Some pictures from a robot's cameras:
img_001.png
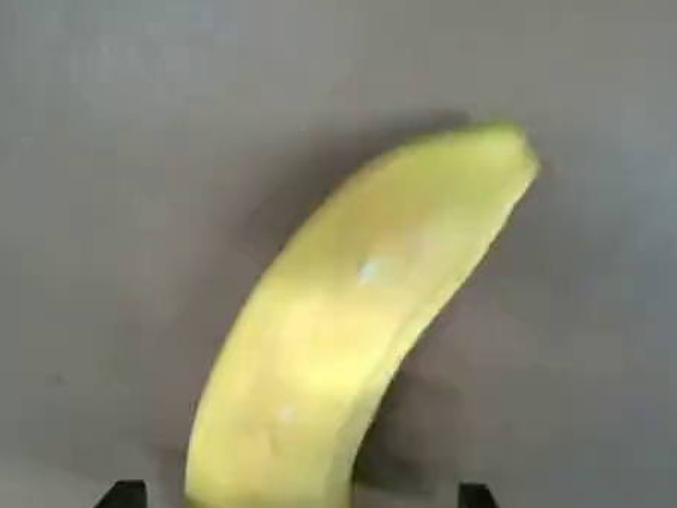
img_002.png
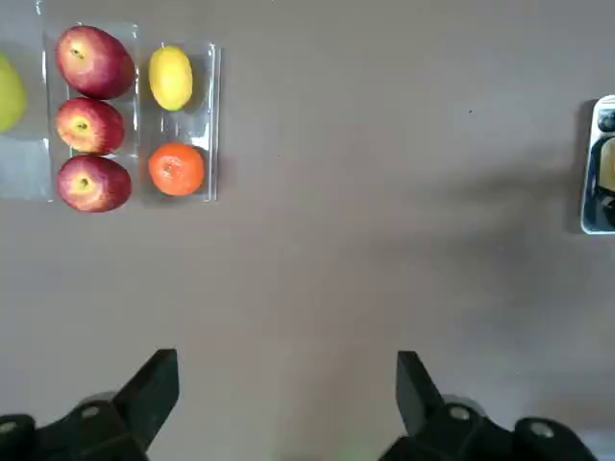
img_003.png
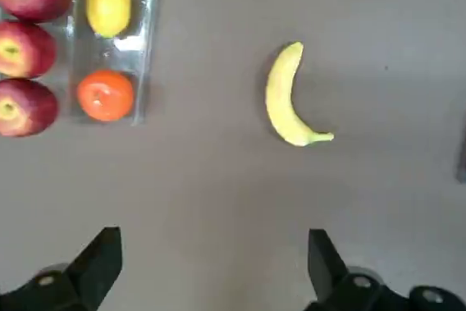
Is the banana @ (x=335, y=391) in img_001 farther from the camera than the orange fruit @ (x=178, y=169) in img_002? no
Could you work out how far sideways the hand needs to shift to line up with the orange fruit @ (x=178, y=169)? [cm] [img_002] left by 17.7
